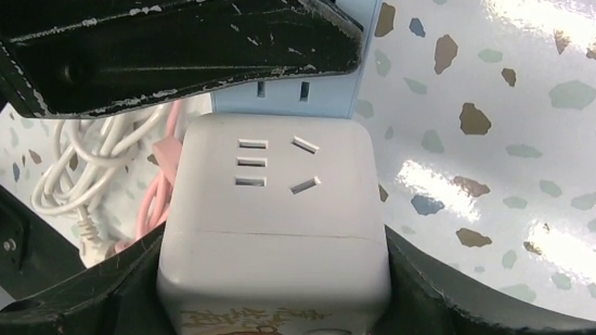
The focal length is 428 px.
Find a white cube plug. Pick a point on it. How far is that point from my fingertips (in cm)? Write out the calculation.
Where the fingertips would meet: at (274, 225), depth ≈ 14.9 cm
White cube plug: at (276, 222), depth ≈ 10.4 cm
Forward = object depth - fingertip depth = 10.4 - 14.9 = -4.5 cm
Right of the fingertips ≈ 0.1 cm
Down from the fingertips ≈ -0.6 cm
Distance = sqrt(forward^2 + right^2 + down^2) = sqrt((-4.5)^2 + 0.1^2 + (-0.6)^2) = 4.5 cm
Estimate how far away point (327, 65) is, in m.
0.11
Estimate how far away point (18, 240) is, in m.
0.47
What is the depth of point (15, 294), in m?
0.51
